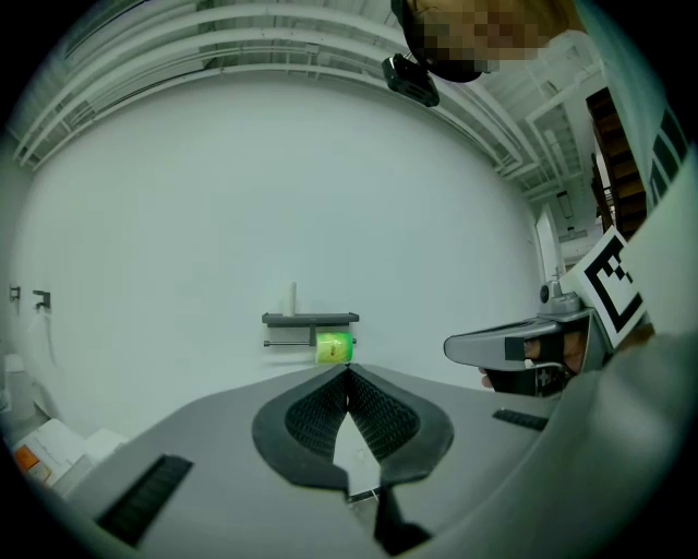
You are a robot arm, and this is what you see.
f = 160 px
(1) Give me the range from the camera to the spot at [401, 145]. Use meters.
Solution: approximately 0.826 m
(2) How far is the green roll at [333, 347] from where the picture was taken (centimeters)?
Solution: approximately 44.9 cm
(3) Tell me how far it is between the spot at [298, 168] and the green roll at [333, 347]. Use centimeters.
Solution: approximately 69.8 cm
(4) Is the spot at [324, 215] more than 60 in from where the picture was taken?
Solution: no
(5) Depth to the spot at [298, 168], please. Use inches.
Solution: approximately 23.5 in
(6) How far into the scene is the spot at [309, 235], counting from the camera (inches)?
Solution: approximately 22.9 in
